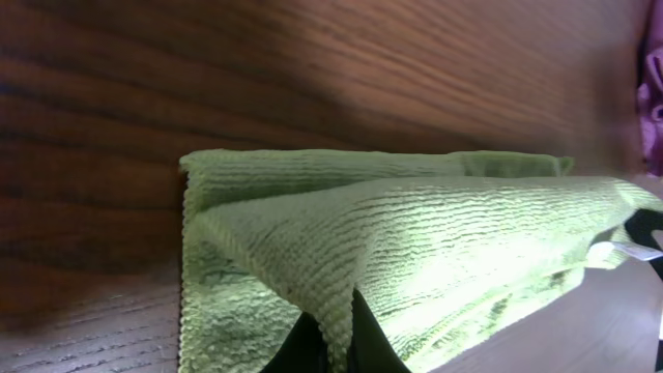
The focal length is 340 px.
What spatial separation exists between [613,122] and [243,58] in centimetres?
43.1

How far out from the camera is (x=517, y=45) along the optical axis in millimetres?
226

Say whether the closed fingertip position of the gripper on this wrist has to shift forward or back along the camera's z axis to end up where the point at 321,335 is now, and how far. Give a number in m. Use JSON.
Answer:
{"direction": "back", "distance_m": 0.027}

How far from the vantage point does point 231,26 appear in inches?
4.34

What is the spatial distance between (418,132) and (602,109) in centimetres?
29.6

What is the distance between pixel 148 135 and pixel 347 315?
0.076 metres

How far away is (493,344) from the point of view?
0.248 meters

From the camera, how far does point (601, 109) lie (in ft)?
1.129

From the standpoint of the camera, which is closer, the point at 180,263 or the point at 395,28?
the point at 180,263

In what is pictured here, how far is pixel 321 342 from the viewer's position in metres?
0.067

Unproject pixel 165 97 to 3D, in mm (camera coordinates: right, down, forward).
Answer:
(-51, -27, 100)

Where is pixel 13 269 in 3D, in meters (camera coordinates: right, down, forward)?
(-0.081, 0.021, 0.084)

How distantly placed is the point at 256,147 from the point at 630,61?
0.477 m

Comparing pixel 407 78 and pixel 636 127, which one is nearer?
pixel 407 78

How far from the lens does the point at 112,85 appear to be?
0.302ft

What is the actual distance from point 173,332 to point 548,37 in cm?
30.6

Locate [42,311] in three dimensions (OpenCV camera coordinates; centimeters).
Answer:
(-7.7, 3.3, 8.8)

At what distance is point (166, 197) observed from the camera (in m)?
0.103

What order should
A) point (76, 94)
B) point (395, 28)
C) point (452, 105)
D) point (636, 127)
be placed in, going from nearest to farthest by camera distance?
point (76, 94)
point (395, 28)
point (452, 105)
point (636, 127)

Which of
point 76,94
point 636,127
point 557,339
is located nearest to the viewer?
point 76,94

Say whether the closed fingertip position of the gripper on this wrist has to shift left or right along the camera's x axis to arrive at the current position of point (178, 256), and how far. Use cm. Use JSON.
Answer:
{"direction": "left", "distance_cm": 4.9}

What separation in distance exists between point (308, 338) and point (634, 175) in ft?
1.831

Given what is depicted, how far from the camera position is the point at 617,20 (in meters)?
0.345

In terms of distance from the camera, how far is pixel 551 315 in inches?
12.46

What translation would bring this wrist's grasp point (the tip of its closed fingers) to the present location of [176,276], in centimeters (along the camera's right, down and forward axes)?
(-5.0, -0.5, 1.2)

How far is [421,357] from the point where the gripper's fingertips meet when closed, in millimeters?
108

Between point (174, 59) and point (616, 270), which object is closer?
point (174, 59)
